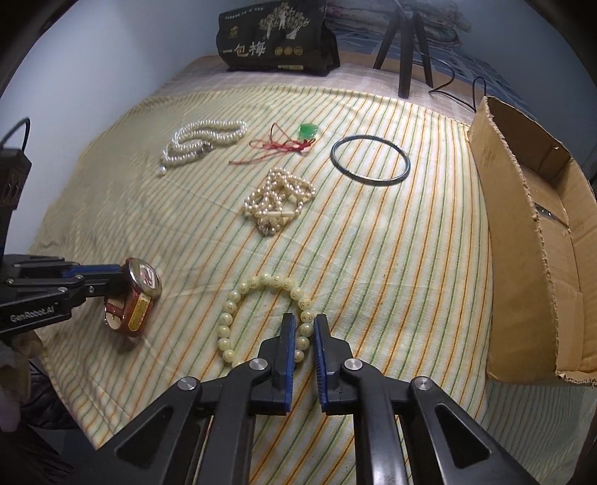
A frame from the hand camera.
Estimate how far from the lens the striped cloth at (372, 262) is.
Close to 138 mm.
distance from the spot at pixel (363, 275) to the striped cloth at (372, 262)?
Somewhere around 11 mm.
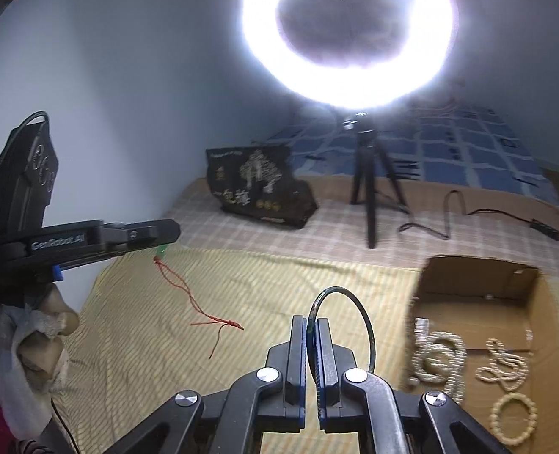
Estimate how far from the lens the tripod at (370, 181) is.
Close to 369 mm.
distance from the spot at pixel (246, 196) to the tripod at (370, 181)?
Somewhere around 241 mm.
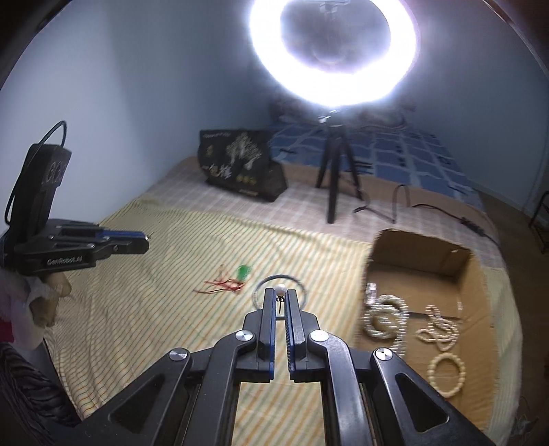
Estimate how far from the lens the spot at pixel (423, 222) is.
Close to 354 mm.
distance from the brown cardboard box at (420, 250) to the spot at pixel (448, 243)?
Somewhere around 46 mm.
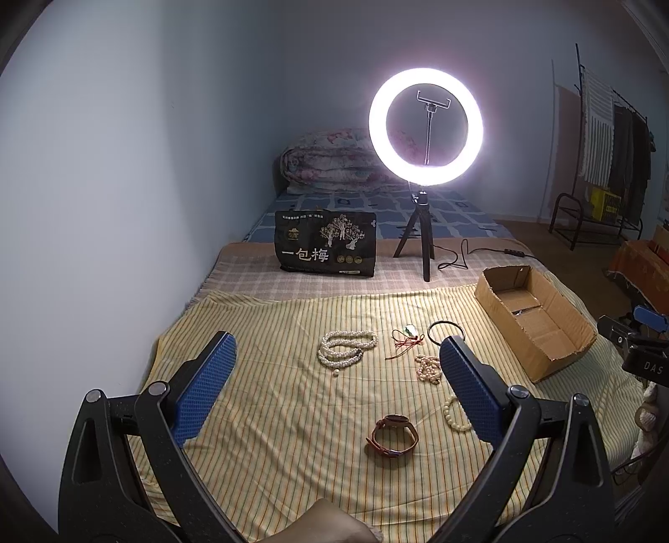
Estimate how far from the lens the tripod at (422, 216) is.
Close to 563 mm.
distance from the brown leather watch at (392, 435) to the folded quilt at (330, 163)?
Somewhere around 1198 mm.
